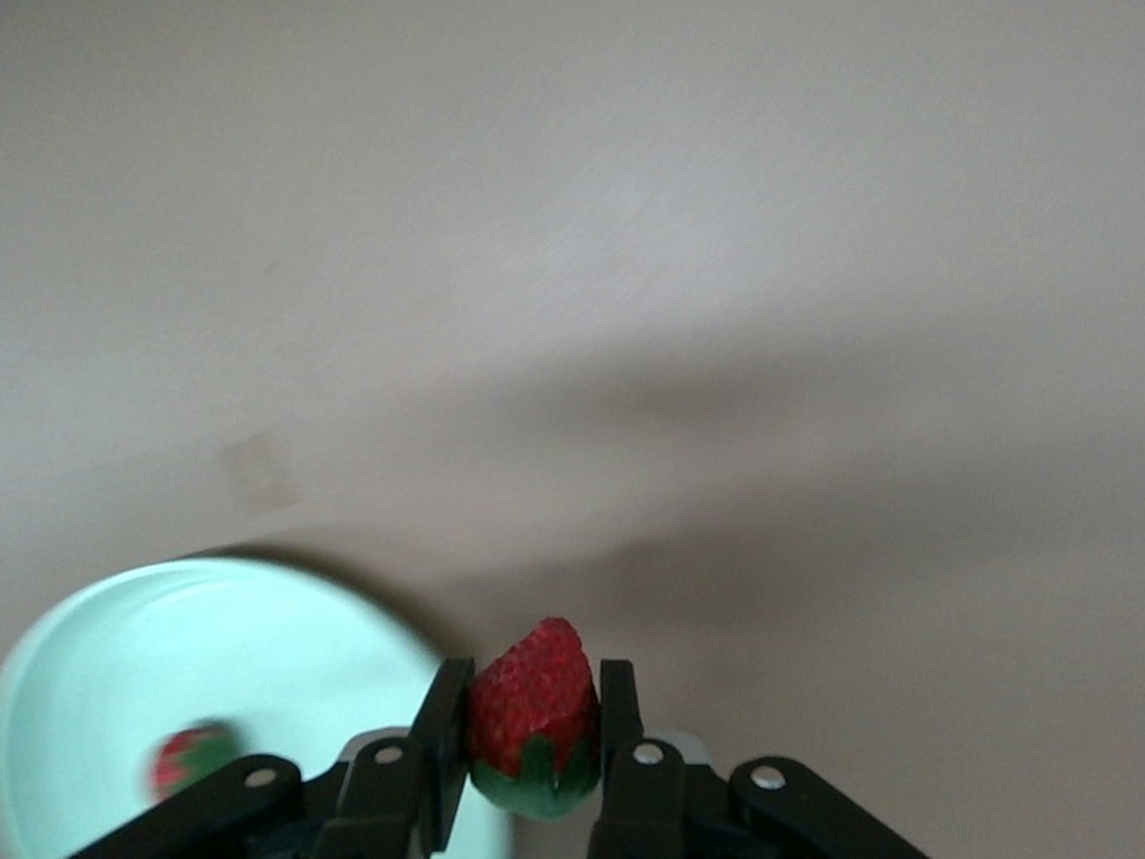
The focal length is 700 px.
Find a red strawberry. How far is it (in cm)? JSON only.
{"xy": [528, 711], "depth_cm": 13.6}
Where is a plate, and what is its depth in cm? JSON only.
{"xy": [106, 664], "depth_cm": 26.9}
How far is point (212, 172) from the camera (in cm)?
24.0
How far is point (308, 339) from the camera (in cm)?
24.6
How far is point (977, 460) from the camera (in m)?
0.23
